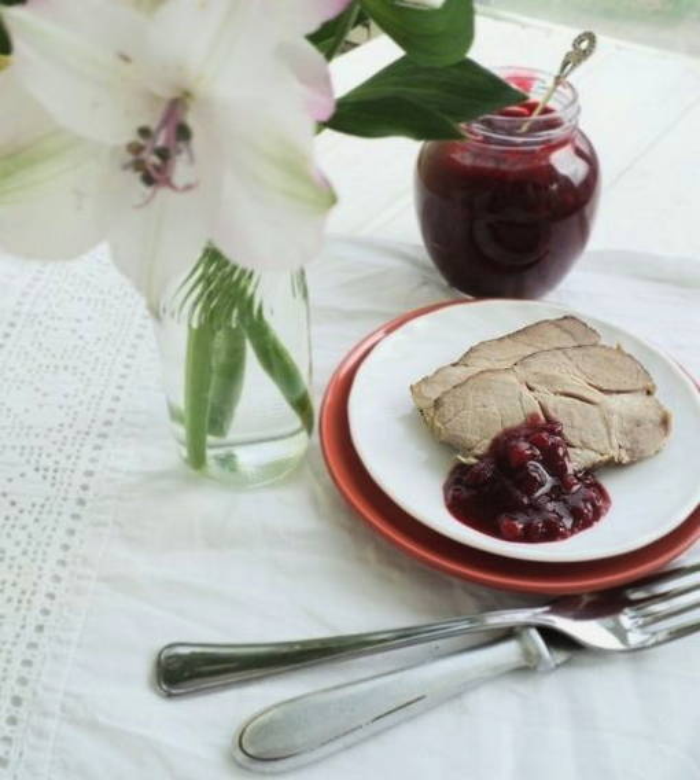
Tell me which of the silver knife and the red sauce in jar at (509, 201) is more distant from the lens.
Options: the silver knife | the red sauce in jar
the red sauce in jar
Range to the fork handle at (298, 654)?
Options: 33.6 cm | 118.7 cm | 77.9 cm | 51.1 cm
51.1 cm
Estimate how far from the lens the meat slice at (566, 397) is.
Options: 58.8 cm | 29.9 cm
58.8 cm
